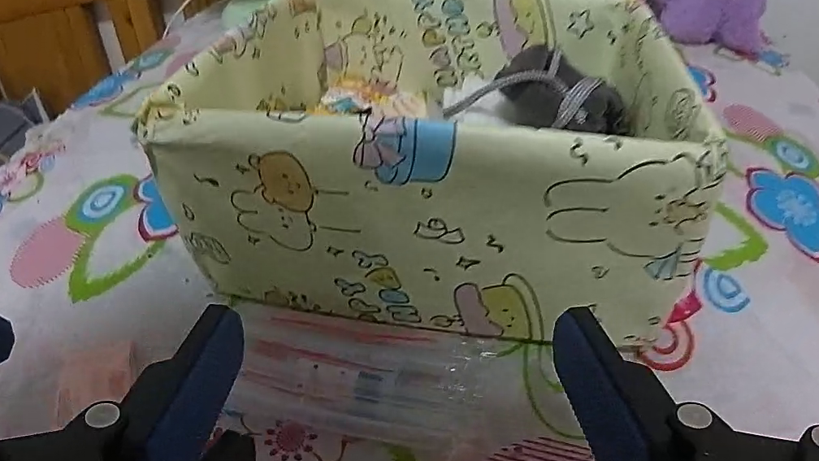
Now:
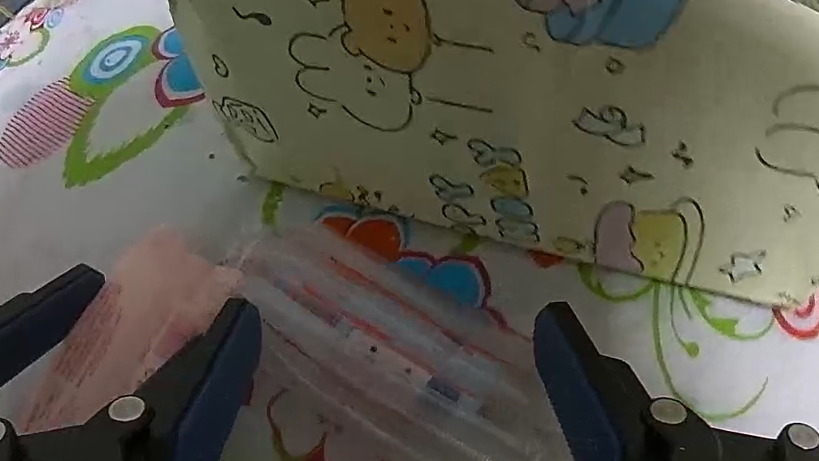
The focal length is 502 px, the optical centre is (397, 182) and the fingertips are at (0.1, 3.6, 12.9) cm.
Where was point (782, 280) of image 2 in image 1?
[623, 325]
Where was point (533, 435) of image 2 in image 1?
[424, 452]
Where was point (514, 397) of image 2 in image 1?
[410, 429]
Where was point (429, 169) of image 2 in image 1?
[332, 275]
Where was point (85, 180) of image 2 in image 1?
[87, 297]
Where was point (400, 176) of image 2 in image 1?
[315, 281]
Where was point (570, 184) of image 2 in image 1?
[426, 274]
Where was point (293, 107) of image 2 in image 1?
[238, 238]
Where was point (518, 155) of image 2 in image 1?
[385, 258]
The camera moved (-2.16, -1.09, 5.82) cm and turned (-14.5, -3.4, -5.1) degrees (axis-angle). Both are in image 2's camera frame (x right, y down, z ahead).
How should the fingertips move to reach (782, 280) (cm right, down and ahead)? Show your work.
Match in image 1: (623, 325)
Lens distortion: too large to triangulate
Depth ≈ 11.2 cm
Right of the camera ≈ 11.2 cm
Down from the camera ≈ 2.8 cm
From the fingertips = (right, down, depth) − fingertips = (11.2, 2.8, 11.2) − (0.1, 3.6, 12.9) = (11.1, -0.8, -1.7) cm
Is that point where the fingertips would close? no
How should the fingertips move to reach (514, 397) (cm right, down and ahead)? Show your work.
Match in image 1: (410, 429)
Lens distortion: too large to triangulate
Depth ≈ 12.1 cm
Right of the camera ≈ 3.1 cm
Down from the camera ≈ 5.7 cm
From the fingertips = (right, down, depth) − fingertips = (3.1, 5.7, 12.1) − (0.1, 3.6, 12.9) = (3.0, 2.1, -0.8) cm
Is that point where the fingertips would close? maybe
